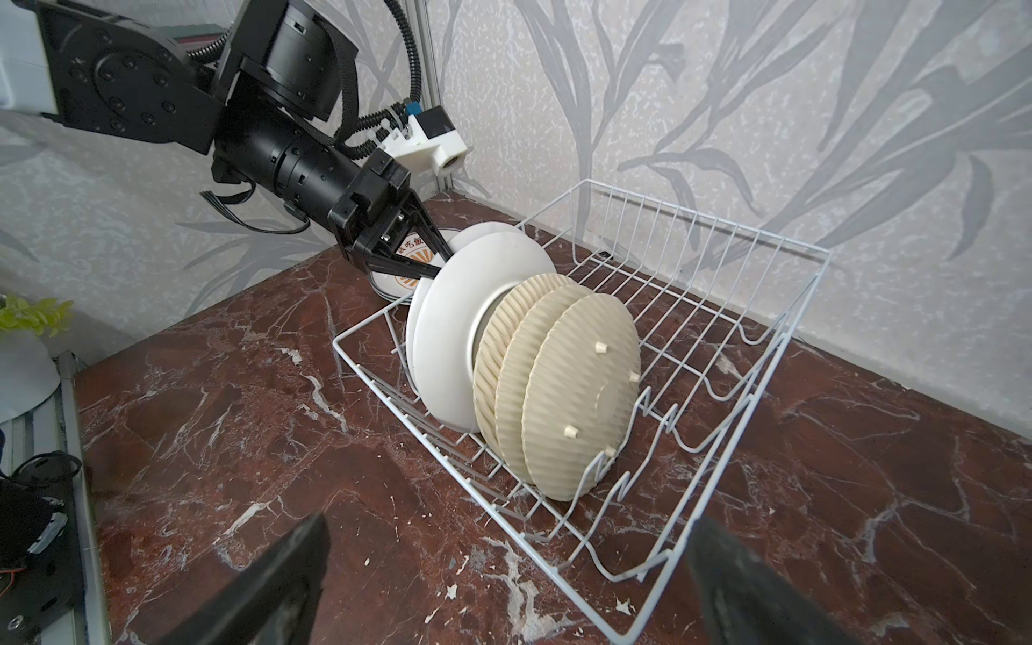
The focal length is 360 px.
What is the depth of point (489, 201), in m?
0.846
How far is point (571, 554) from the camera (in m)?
0.326
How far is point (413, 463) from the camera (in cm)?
39.5
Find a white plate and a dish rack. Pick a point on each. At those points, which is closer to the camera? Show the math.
White plate: pixel (500, 258), depth ≈ 33.5 cm
Dish rack: pixel (715, 283), depth ≈ 56.3 cm
Compare the depths: 33.5 < 56.3
Answer: white plate
